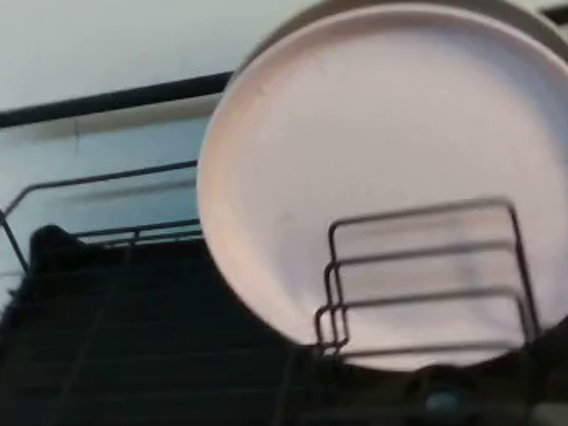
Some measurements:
Question: Tell which is farther away: the rack at column 86, row 403 or the spot at pixel column 62, row 251.
Answer: the spot at pixel column 62, row 251

Question: Which is the more faraway one, the spot at pixel column 166, row 300 or the spot at pixel column 270, row 388?
Answer: the spot at pixel column 166, row 300

Question: From this vantage point, how far off is the spot at pixel column 192, row 290, in cm?
Answer: 57.4 centimeters

Question: What distance is the pink plate at column 416, row 169 from the camera at, in cm?
Answer: 47.3 centimeters

